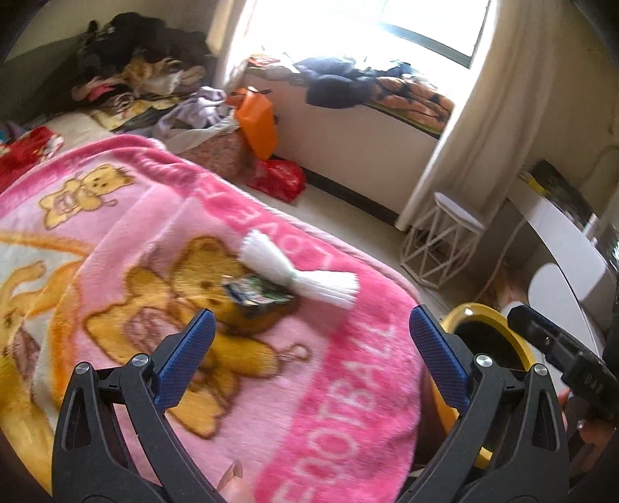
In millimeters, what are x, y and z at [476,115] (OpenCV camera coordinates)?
(829, -650, 830)

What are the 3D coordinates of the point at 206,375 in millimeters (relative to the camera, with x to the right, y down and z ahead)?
(-90, 114, 174)

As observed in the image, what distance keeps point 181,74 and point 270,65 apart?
0.617 meters

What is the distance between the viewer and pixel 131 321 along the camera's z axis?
0.177m

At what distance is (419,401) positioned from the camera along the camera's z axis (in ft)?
0.714

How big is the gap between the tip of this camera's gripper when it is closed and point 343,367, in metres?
0.128

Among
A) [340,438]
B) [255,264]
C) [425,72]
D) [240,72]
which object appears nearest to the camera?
[340,438]

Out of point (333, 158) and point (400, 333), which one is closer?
point (400, 333)

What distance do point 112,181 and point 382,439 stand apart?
0.565m

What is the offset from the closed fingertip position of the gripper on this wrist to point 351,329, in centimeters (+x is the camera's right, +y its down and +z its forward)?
(4.8, 6.1, 12.8)

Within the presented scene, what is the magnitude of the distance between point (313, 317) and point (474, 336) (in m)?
0.295

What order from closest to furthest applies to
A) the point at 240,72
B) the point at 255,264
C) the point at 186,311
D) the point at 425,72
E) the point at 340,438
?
the point at 340,438 → the point at 186,311 → the point at 255,264 → the point at 425,72 → the point at 240,72

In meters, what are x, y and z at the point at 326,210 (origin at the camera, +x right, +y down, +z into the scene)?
(0.104, -0.222, 1.448)

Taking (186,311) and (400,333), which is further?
(400,333)

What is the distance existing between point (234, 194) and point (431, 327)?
0.356 metres

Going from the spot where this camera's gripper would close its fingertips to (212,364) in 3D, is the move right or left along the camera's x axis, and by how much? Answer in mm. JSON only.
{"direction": "left", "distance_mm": 86}

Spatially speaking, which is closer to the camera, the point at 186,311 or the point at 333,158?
the point at 186,311

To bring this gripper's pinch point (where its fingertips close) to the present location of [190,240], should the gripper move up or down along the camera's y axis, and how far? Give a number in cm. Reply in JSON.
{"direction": "up", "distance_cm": 4.2}

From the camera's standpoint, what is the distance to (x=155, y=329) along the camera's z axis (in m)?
0.183

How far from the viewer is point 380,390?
20.6cm

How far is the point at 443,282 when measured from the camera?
115.3 centimetres

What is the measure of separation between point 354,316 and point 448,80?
160.2 cm

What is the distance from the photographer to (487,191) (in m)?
1.043

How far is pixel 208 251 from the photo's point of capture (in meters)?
0.271

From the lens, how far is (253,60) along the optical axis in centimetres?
133.0

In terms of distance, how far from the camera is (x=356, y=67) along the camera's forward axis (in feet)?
3.766

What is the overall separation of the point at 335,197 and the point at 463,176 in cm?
84.8
